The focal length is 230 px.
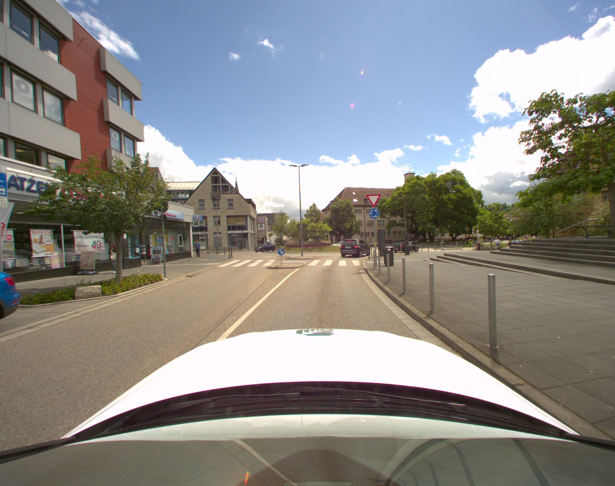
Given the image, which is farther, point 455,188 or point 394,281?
point 455,188

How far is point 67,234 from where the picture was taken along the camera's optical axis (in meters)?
13.4

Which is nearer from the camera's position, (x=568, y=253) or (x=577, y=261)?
(x=577, y=261)

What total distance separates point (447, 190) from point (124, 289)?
56.9 meters

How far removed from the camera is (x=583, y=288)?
17.6 ft

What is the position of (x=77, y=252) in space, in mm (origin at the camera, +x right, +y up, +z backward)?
(-11855, -535, -11623)

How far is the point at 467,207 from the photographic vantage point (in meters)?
52.5

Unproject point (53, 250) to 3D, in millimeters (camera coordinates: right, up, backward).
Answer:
(-11809, -392, -10507)

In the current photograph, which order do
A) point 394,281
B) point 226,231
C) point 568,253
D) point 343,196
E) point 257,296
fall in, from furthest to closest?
point 343,196
point 226,231
point 568,253
point 394,281
point 257,296

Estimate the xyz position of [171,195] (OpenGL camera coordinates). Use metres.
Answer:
(-6.07, 1.97, -9.96)

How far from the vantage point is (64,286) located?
8.52 metres

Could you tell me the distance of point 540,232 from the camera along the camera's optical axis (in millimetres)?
26930

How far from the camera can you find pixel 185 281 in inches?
389

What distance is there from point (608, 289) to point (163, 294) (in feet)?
38.4

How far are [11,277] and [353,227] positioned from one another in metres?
53.2

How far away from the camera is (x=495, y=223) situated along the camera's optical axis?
31744mm

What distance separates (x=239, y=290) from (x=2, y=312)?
466 cm

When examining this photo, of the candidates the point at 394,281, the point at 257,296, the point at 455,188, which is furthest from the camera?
the point at 455,188

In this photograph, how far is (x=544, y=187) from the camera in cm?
1010

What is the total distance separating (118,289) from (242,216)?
41.8m

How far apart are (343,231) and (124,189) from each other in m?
50.4

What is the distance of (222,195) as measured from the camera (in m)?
46.9

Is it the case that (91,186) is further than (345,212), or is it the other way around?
(345,212)
